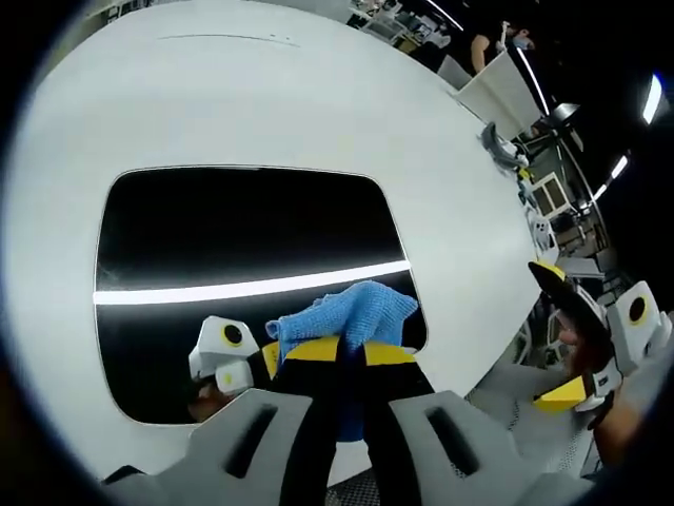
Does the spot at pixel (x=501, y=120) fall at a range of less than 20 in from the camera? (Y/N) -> N
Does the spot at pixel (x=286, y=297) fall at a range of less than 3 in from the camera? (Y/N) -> N
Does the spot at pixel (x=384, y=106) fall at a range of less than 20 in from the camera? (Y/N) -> Y
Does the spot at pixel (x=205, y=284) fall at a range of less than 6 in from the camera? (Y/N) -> Y
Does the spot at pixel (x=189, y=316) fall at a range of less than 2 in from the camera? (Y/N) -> N
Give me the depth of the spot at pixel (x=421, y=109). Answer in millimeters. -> about 405 mm
